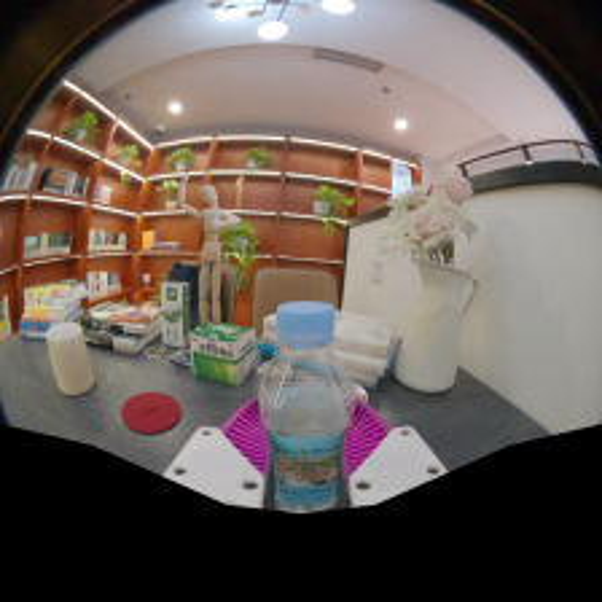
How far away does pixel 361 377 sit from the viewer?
356mm

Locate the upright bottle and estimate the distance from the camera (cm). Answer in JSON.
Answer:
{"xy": [307, 404], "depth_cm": 9.5}

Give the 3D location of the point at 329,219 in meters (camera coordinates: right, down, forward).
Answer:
(0.269, -0.814, 2.266)

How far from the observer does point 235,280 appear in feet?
3.60

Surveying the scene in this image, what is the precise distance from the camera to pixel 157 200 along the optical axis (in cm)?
220.6

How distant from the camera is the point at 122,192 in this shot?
71.25 inches

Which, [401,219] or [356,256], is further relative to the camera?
[356,256]

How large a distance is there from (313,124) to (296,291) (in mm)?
2063

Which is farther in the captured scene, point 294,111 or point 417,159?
point 417,159

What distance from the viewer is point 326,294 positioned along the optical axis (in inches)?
44.39

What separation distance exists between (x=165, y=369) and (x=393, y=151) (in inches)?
116.70

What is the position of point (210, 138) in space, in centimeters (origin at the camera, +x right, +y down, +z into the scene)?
(-99.6, -175.6, 195.4)

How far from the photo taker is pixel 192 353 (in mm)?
338

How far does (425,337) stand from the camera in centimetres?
34.1

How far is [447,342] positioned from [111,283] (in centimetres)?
281.2

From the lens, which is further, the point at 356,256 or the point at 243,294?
the point at 243,294

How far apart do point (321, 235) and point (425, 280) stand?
2.25 m

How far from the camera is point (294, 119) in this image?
192.1cm
